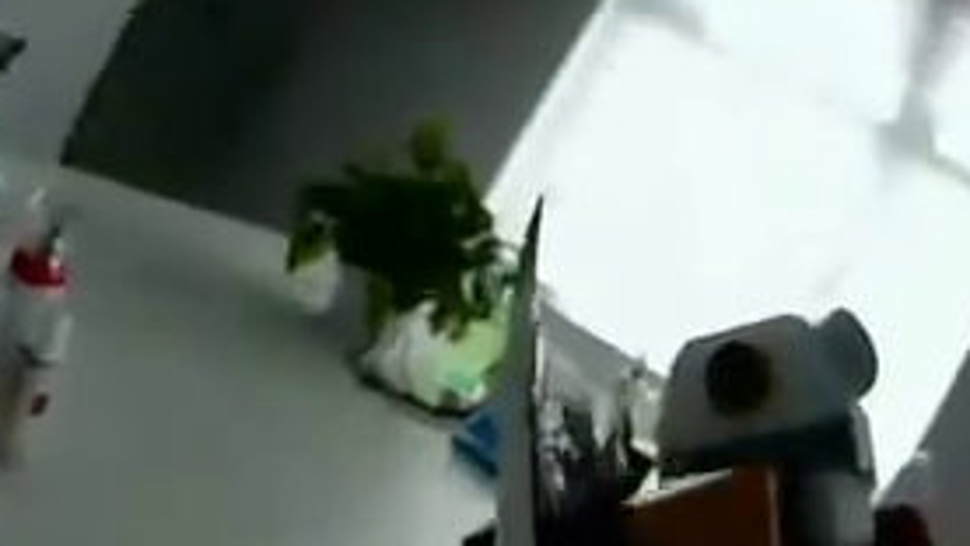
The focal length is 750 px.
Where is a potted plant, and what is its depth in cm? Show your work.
Location: (411, 232)
Edges: (351, 166), (438, 334)
Apparent span = sqrt((438 - 351)**2 + (334 - 166)**2) = 189 px
Real span ~ 30.9 cm
Distance from the camera = focal length * real span / apparent span = 750 * 30.9 / 189 = 122.6 cm
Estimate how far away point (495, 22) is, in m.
2.84
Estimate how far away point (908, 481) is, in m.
2.17
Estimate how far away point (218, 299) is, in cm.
101.1
